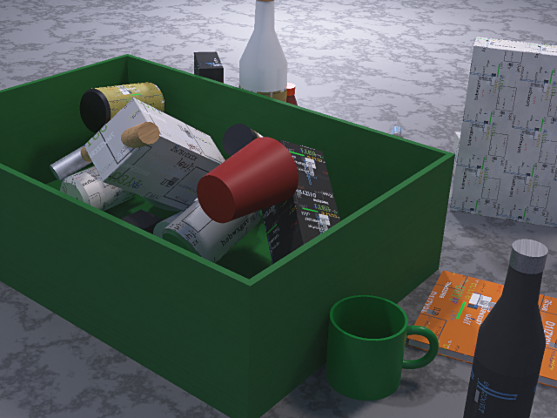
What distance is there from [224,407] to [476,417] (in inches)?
9.86

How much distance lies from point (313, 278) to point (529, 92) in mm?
498

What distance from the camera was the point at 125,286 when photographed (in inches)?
34.44

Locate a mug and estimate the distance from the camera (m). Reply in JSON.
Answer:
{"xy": [371, 358], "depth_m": 0.843}

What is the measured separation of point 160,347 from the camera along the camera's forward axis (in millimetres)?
873

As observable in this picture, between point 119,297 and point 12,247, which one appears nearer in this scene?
point 119,297

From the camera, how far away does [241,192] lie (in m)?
0.911

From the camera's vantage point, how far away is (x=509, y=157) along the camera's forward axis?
47.09 inches

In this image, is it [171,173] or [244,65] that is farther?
[244,65]

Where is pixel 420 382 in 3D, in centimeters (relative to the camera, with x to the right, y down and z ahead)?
(15.6, 19.0, 89.8)

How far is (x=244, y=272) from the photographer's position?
3.546ft

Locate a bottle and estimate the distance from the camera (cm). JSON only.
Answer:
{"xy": [510, 341], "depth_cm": 72.0}

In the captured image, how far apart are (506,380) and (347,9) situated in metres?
1.769

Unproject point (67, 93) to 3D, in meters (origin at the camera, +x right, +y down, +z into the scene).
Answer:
(-0.326, -0.178, 1.268)

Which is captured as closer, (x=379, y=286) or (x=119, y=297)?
(x=119, y=297)

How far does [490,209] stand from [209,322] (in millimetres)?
594

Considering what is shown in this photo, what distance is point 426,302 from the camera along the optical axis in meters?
1.017

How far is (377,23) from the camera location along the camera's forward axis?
2223 mm

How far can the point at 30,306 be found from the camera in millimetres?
1000
